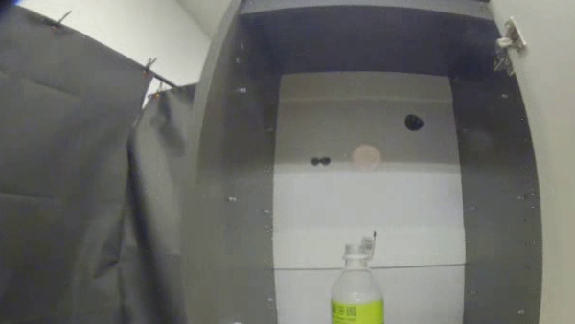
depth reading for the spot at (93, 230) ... 870 millimeters
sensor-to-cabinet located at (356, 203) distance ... 572 millimeters
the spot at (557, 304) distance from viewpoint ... 189 millimeters
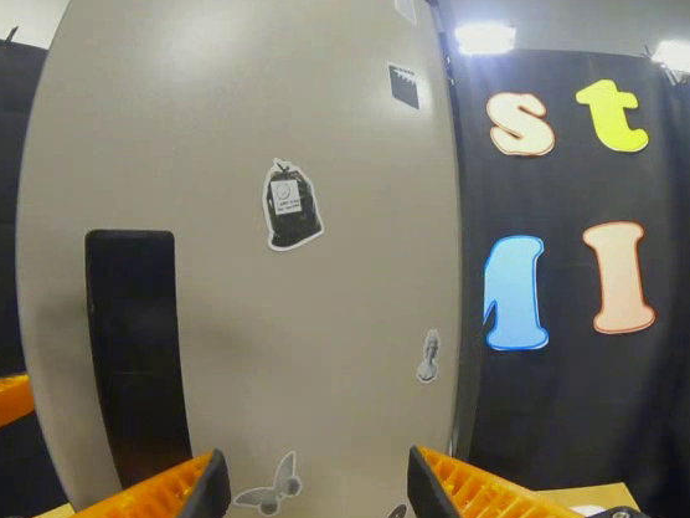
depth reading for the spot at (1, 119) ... 853 millimeters
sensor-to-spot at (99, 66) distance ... 128 millimeters
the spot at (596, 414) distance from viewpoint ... 745 millimeters
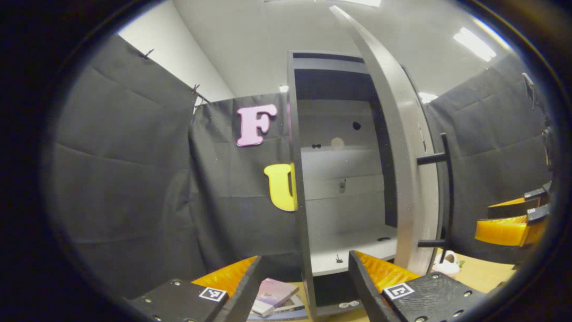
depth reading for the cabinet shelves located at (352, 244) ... 476 millimeters
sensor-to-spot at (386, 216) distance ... 611 millimeters
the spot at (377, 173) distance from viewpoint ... 661 millimeters
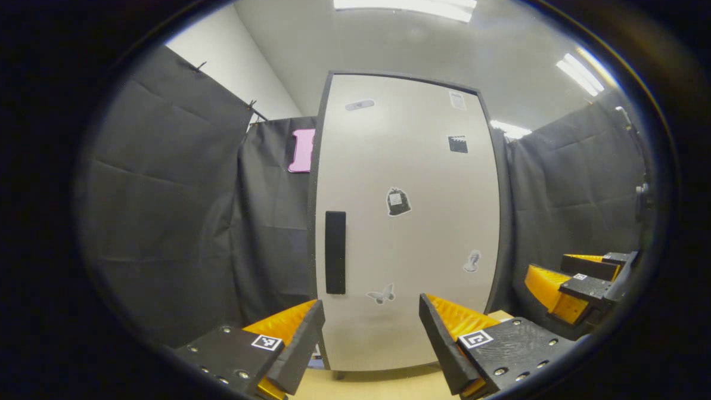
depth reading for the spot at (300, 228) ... 964 millimeters
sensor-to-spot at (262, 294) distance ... 849 millimeters
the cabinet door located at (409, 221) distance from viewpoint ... 302 millimeters
